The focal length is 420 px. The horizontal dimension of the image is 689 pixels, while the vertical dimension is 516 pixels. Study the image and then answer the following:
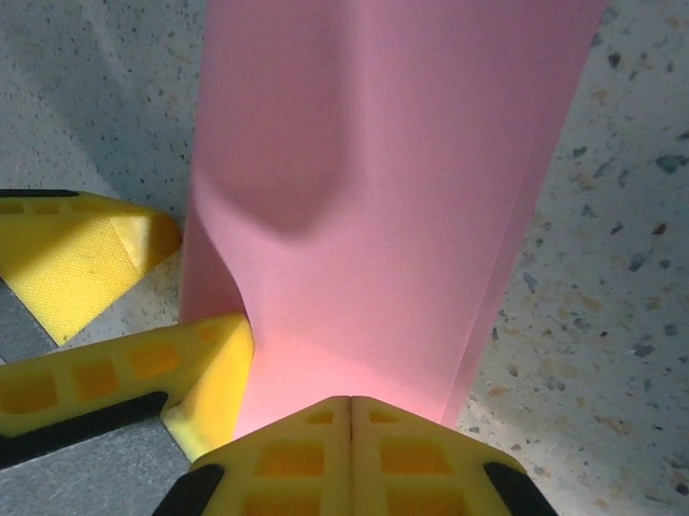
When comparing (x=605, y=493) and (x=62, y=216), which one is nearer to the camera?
(x=605, y=493)

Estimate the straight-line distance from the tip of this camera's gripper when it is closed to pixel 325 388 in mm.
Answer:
30

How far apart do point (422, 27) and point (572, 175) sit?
0.046 metres

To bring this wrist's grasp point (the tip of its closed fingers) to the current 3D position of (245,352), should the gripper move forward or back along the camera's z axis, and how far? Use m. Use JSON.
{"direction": "forward", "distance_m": 0.023}

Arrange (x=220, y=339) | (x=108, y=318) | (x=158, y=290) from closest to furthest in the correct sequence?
(x=220, y=339)
(x=158, y=290)
(x=108, y=318)

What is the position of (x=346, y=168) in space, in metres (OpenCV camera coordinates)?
(0.000, -0.024, 0.107)

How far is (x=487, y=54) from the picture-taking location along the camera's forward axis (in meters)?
0.087

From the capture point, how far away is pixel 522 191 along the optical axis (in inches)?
3.49

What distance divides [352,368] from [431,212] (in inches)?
1.89

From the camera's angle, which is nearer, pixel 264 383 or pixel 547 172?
pixel 547 172

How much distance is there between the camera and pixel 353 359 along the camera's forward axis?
0.116 m

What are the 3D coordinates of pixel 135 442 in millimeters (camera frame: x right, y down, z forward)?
(-40, 34, 79)

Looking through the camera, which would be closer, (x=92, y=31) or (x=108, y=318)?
(x=92, y=31)

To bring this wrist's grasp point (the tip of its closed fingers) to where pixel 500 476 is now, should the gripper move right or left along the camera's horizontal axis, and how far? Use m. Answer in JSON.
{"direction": "right", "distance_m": 0.021}

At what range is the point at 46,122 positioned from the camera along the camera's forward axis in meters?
0.224

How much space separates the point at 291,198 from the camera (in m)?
0.115

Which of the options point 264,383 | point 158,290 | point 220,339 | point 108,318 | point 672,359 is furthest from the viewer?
point 108,318

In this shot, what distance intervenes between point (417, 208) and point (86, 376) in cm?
8.0

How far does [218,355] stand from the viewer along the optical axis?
0.100 meters

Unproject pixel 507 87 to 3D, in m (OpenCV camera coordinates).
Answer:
(0.033, -0.036, 0.086)

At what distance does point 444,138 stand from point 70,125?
0.200 meters

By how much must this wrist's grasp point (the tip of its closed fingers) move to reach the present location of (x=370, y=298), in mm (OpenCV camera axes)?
(5, -25, 17)

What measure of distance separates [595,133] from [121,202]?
15.4 centimetres

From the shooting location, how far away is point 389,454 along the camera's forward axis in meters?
0.071

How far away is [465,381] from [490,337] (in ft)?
0.044

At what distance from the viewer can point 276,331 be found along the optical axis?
0.409ft

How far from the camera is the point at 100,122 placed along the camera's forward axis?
19.0 cm
